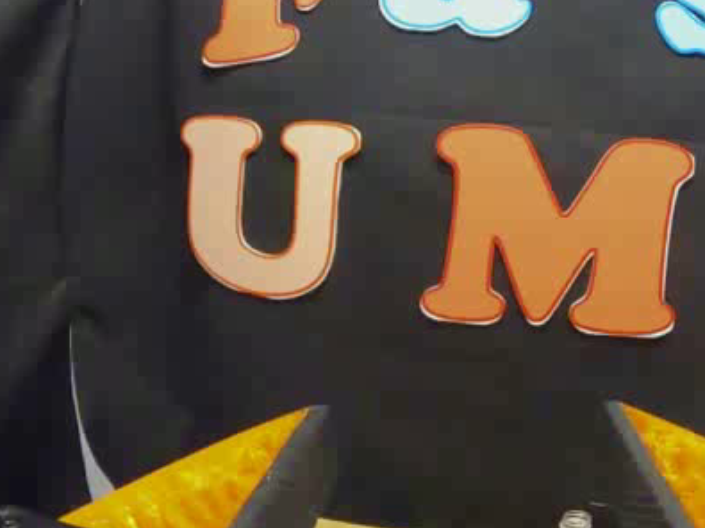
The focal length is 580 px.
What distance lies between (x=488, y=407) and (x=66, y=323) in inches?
33.42

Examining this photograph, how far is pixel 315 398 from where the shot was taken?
880mm

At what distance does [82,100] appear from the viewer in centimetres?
101.9

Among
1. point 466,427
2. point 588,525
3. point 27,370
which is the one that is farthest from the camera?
point 27,370

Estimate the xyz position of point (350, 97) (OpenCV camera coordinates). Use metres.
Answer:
(-0.008, -0.279, 0.813)

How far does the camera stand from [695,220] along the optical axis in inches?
25.84

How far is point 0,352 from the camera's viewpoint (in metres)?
0.911

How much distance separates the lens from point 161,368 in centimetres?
107.1

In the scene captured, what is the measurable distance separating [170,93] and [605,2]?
767 mm

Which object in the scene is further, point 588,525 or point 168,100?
point 168,100

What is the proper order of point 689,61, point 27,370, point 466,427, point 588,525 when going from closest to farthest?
1. point 588,525
2. point 689,61
3. point 466,427
4. point 27,370

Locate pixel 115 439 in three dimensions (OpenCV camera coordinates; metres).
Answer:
(-0.530, 0.444, 1.127)

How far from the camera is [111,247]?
3.455ft

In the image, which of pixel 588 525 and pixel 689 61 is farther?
pixel 689 61

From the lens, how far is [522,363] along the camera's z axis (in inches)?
29.99

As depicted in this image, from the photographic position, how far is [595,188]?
2.287ft

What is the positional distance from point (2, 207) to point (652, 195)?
106.7cm

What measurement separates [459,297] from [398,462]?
12.55 inches

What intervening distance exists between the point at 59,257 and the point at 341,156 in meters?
0.661

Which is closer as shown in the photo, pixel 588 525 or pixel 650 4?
pixel 588 525

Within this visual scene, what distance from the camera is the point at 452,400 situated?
79.9 cm

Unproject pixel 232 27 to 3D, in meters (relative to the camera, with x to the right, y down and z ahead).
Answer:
(-0.224, -0.450, 0.895)

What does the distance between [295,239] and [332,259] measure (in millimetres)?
72
